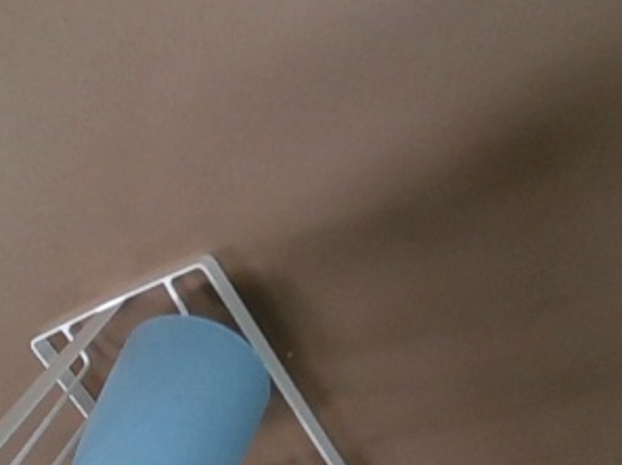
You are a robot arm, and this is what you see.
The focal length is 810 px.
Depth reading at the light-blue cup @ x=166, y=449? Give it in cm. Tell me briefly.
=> Roughly 33.5 centimeters from the viewpoint.
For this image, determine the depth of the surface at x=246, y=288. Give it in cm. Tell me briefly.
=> 44.6 centimeters.
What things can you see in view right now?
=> Blue cup, white wire rack, brown surface
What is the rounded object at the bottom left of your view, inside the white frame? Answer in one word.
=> Cup
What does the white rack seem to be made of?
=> It seems to be made of coated metal wire.
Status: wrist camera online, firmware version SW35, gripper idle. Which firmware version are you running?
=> I'm running firmware version SW35.
